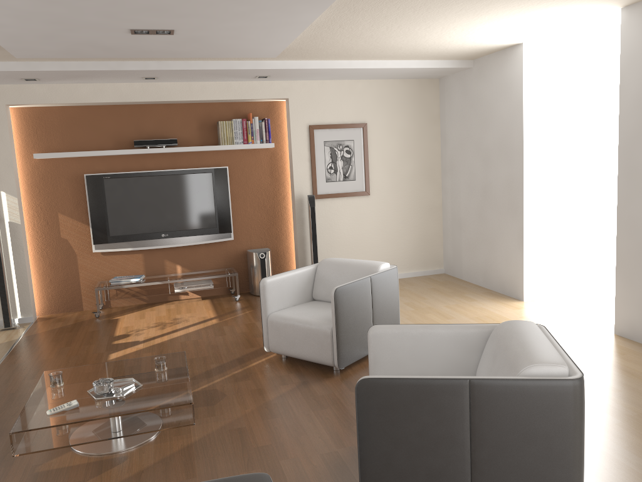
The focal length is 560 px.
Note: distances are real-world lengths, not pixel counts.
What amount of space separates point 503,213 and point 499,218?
87mm

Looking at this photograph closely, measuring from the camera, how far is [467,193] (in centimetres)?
665

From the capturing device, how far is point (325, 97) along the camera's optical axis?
6665 mm

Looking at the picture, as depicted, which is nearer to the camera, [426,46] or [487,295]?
[426,46]

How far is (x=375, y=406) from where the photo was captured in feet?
7.55

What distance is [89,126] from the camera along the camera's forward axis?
6.21 metres

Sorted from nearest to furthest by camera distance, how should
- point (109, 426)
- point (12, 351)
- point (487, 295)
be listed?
point (109, 426) → point (12, 351) → point (487, 295)

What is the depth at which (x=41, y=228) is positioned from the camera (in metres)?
6.19

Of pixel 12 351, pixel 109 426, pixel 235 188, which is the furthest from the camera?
pixel 235 188

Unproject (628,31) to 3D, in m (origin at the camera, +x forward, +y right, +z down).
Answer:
(4.23, 2.34, -1.59)

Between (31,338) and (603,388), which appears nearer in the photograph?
(603,388)

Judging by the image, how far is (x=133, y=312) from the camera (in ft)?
20.4

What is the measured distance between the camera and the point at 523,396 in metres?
2.20

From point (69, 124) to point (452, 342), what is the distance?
507cm

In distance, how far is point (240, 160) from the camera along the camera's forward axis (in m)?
6.72

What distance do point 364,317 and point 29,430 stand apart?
7.65ft

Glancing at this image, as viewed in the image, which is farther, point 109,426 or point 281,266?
point 281,266

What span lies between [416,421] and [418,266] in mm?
5096

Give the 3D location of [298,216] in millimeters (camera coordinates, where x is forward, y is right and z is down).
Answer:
(6746, -278, -300)

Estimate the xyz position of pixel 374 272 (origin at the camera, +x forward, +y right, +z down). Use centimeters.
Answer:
(448, 43, 26)

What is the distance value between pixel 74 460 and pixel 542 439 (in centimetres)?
242

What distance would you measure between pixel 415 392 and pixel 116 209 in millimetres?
4957

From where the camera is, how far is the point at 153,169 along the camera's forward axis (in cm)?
645
